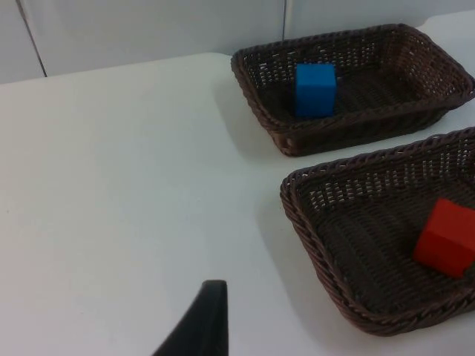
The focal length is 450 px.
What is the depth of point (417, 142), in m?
0.52
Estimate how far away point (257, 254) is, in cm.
48.5
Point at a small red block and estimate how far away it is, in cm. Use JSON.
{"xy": [446, 244], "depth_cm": 42.9}
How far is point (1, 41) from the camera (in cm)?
65.5
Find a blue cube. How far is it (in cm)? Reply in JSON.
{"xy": [315, 81], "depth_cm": 58.5}
